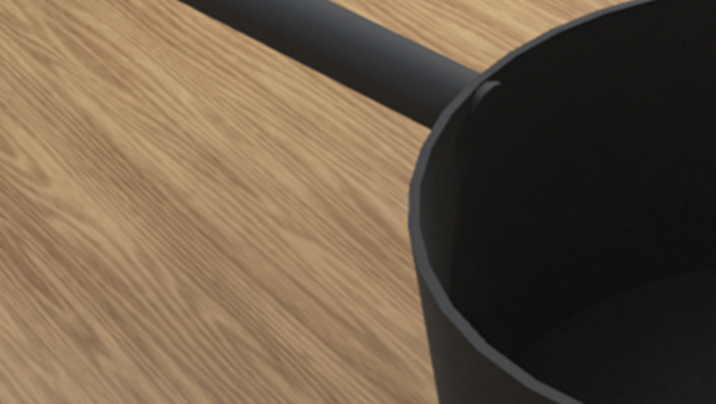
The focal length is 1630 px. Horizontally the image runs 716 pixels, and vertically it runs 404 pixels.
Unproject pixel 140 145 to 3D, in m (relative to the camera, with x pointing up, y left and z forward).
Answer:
(0.024, 0.090, 0.676)

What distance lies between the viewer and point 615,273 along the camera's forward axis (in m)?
0.556

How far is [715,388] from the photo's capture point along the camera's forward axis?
0.519m

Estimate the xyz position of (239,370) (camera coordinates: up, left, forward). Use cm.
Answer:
(-5.8, 4.1, 56.1)

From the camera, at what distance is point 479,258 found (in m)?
0.500

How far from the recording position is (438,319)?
40.7 centimetres

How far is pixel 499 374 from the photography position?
38.3 cm

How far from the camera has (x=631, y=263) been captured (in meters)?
0.556

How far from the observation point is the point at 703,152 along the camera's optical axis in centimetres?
53.5

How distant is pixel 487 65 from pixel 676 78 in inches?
7.09

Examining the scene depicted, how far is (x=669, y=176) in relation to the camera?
53.9 centimetres

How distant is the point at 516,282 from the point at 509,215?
0.027 meters

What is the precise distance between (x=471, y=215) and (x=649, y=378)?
0.088 m

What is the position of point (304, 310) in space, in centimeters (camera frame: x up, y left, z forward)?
(-3.9, 1.9, 58.1)

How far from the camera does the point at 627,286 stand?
1.840 ft
